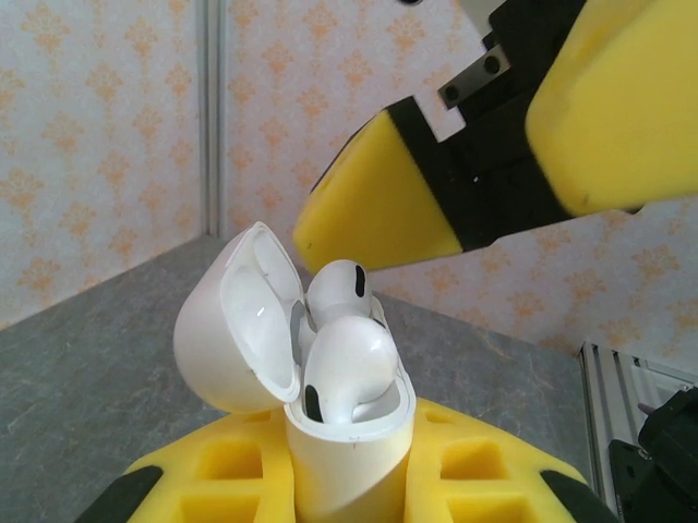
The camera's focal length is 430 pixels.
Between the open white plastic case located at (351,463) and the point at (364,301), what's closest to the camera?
Going with the open white plastic case located at (351,463).
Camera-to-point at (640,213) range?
Approximately 591 millimeters.
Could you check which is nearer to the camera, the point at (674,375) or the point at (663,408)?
The point at (663,408) is closer to the camera.
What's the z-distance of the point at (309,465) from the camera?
It's 62 millimeters away.
